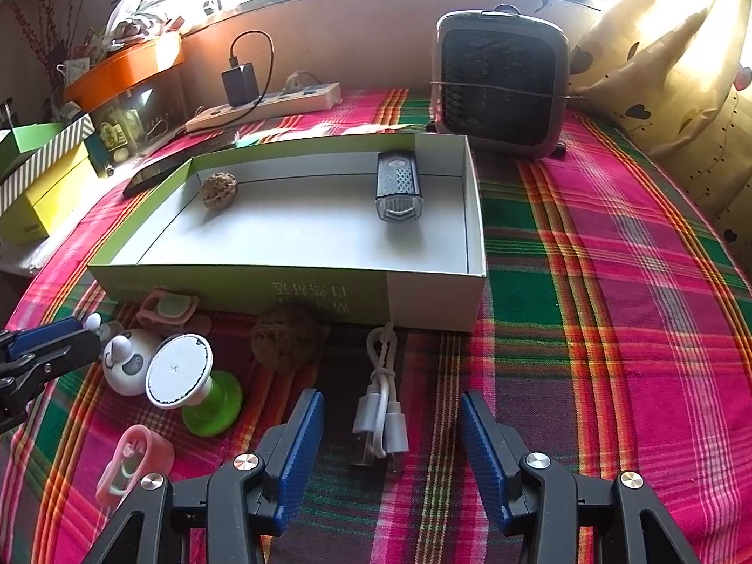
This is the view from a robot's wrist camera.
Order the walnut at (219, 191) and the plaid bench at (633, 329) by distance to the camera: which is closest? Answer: It looks like the plaid bench is nearer.
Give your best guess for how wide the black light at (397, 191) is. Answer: Something like 25 millimetres.
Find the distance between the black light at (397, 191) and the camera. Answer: Maybe 181 millimetres.
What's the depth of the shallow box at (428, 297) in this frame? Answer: Roughly 130 millimetres from the viewpoint.
